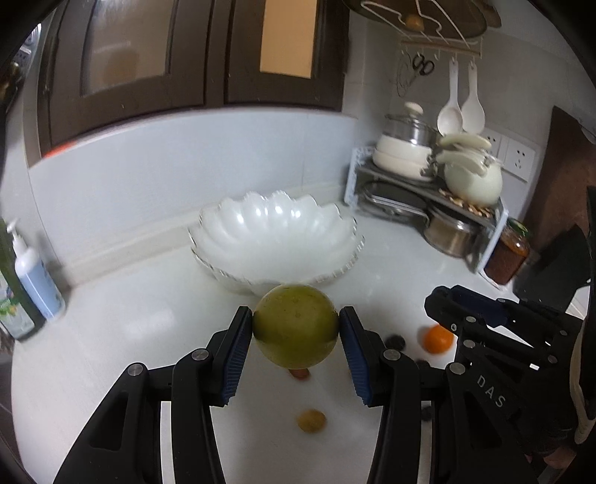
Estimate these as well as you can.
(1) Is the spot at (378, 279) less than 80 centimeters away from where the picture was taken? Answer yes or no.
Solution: Yes
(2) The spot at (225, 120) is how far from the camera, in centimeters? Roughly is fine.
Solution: About 36 centimeters
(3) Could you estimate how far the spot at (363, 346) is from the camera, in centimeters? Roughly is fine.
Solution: About 8 centimeters
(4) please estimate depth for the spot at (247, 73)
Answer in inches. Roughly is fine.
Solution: About 15 inches
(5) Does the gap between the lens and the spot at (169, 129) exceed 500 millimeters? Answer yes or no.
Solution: No
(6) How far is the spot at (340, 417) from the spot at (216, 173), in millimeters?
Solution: About 439 millimeters
